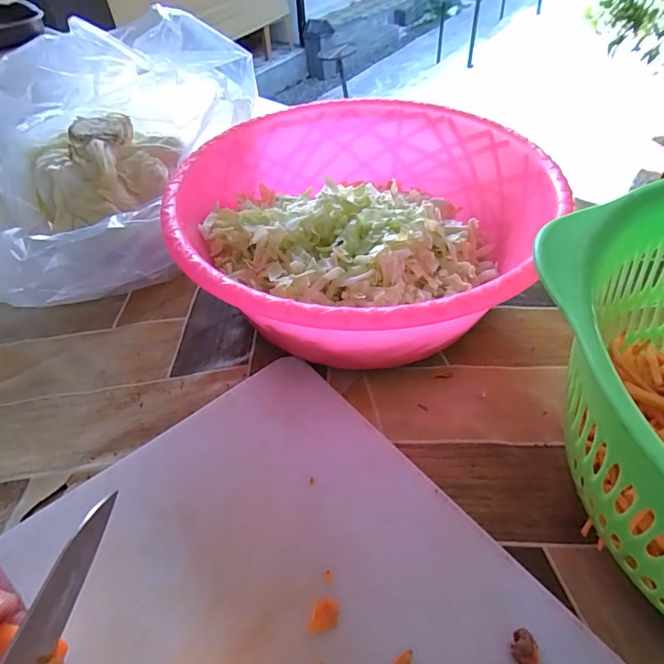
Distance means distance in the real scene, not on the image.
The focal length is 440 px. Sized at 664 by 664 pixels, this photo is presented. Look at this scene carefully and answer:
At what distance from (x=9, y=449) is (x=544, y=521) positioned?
0.295 metres

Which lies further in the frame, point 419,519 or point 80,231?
point 80,231

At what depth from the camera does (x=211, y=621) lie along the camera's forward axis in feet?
0.628

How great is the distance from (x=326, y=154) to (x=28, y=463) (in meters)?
0.304

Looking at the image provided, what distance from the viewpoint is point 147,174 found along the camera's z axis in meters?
0.342

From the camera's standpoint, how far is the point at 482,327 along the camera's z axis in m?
0.307

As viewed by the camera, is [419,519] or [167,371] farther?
[167,371]

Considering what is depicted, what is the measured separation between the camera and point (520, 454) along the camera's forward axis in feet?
0.800

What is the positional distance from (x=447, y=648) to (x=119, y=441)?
0.197 meters

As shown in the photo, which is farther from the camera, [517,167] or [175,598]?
[517,167]

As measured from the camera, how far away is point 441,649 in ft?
0.599

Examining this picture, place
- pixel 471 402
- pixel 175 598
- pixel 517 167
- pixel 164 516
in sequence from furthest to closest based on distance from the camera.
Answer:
1. pixel 517 167
2. pixel 471 402
3. pixel 164 516
4. pixel 175 598

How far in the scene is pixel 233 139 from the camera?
33.2 cm

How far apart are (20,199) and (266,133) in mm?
199

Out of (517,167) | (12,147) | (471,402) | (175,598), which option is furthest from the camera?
(12,147)

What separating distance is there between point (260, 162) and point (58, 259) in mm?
163

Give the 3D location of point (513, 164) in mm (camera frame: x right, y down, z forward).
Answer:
(126, -116, 306)

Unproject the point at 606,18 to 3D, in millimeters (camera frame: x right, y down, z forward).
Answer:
(972, -1110, 1569)

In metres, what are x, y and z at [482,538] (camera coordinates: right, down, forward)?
(0.070, 0.097, 0.208)

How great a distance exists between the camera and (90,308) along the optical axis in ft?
1.087

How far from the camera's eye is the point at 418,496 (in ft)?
0.732

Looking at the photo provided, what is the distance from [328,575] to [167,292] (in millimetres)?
236

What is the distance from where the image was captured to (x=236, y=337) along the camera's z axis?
0.311 meters
